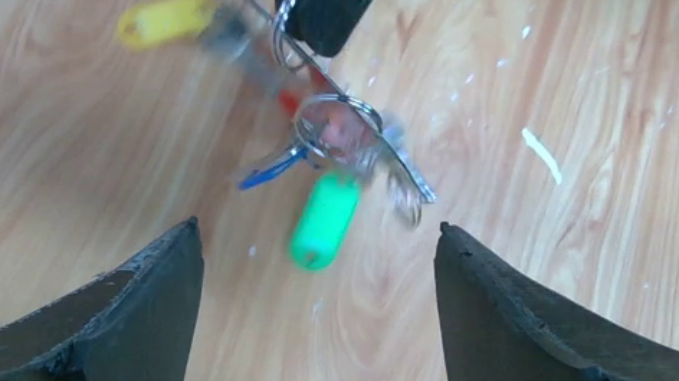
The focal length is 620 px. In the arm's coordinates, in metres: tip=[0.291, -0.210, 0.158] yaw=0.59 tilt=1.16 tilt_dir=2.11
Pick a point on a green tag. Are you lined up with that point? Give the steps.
Green tag: at (322, 219)
Spot straight below the gripper: (283, 285)
Error right in the image ≈ 0.018 m
Error up in the image ≈ 0.030 m
Image right, in the arm's axes = (cos(yaw), sin(yaw)) = (cos(0.59), sin(0.59)) = (0.831, 0.556)
Image up, in the arm's axes = (-sin(yaw), cos(yaw)) = (-0.556, 0.831)
Move = error right × image right + error up × image up = 0.018 × (0.831, 0.556) + 0.030 × (-0.556, 0.831) = (-0.002, 0.035) m
Goal = tip + move = (0.291, -0.210) + (-0.002, 0.035) = (0.289, -0.175) m
Length of the move = √((-0.002)² + 0.035²) = 0.035 m
Lined up (within 0.02 m)? 0.035 ≥ 0.02, so no
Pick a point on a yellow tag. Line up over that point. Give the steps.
Yellow tag: at (164, 17)
Spot straight below the gripper: (283, 285)
Error right in the image ≈ -0.064 m
Error up in the image ≈ 0.132 m
Image right, in the arm's axes = (cos(yaw), sin(yaw)) = (cos(0.59), sin(0.59)) = (0.831, 0.556)
Image up, in the arm's axes = (-sin(yaw), cos(yaw)) = (-0.556, 0.831)
Move = error right × image right + error up × image up = -0.064 × (0.831, 0.556) + 0.132 × (-0.556, 0.831) = (-0.127, 0.074) m
Goal = tip + move = (0.291, -0.210) + (-0.127, 0.074) = (0.164, -0.136) m
Length of the move = √((-0.127)² + 0.074²) = 0.147 m
Lined up before moving (within 0.02 m)? 0.147 ≥ 0.02, so no
